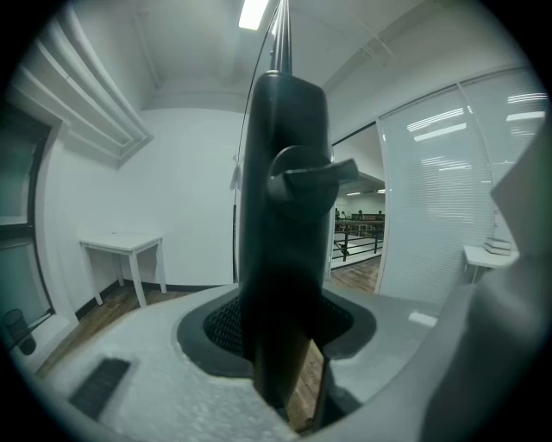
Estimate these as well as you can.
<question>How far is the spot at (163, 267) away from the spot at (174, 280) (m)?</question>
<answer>0.22m</answer>
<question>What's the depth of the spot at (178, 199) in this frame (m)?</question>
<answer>1.37m</answer>
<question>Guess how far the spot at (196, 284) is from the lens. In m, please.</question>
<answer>1.46m</answer>
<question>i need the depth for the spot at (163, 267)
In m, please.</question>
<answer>1.31m</answer>
